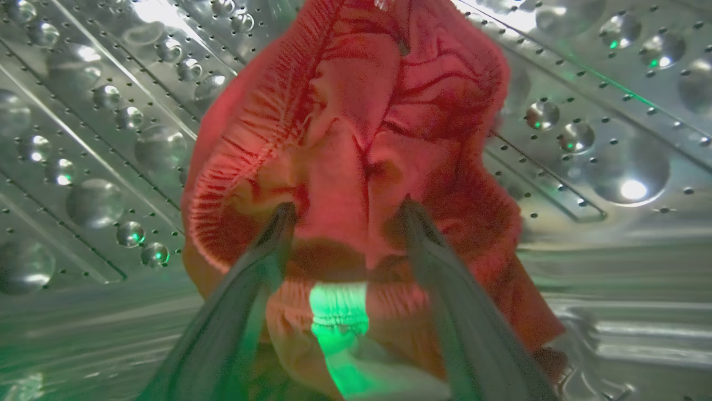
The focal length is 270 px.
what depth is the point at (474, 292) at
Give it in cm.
~6.9 cm.
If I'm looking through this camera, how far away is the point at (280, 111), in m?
~0.118 m.
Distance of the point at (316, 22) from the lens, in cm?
~13.2 cm.
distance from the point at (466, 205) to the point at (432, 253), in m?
~0.044 m.
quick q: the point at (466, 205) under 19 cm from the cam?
Yep.
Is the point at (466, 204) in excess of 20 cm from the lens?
Nope.
